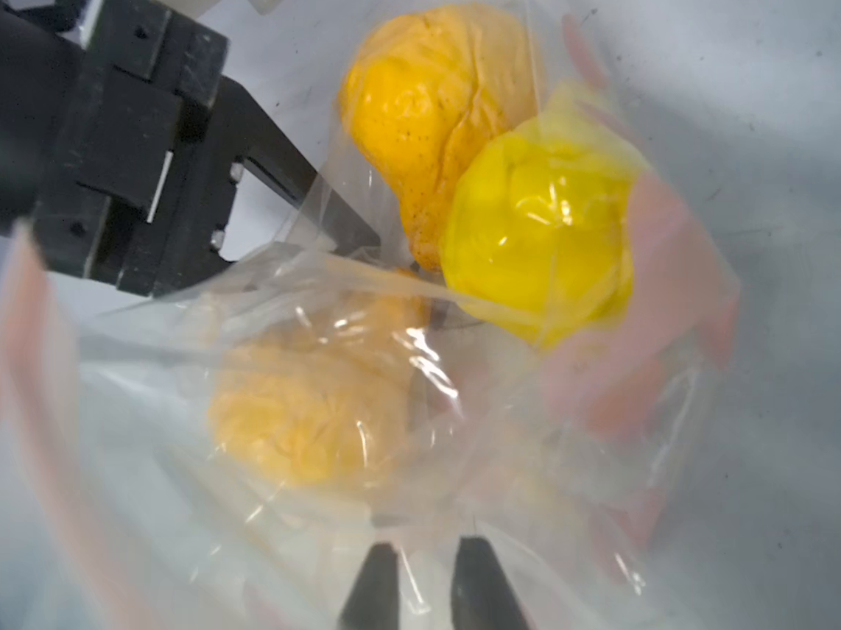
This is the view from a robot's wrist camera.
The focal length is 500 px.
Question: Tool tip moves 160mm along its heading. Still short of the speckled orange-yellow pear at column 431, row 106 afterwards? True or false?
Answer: False.

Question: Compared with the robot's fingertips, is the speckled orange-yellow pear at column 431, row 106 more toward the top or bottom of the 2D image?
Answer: Top.

